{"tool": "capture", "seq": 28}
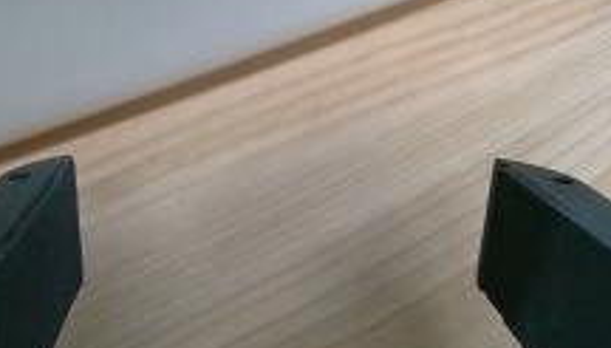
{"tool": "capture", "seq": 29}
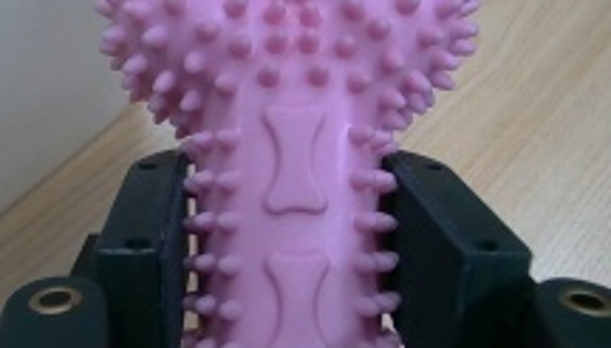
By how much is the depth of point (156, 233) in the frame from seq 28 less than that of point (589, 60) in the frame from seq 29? 157 millimeters.
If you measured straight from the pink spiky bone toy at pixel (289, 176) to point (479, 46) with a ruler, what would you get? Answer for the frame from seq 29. About 208 millimeters.
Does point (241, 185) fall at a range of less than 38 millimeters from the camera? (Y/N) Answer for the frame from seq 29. N.
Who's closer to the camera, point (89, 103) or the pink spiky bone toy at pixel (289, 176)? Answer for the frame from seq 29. The pink spiky bone toy at pixel (289, 176).
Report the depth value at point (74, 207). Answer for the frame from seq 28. About 87 millimeters.
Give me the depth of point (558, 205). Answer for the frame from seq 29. About 243 millimeters.
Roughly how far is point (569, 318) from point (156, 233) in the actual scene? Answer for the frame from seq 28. About 71 millimeters.
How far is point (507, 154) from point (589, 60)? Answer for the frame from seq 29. About 64 millimeters.
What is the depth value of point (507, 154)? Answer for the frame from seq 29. About 247 millimeters.
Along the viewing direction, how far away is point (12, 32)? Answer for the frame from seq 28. About 93 millimeters.
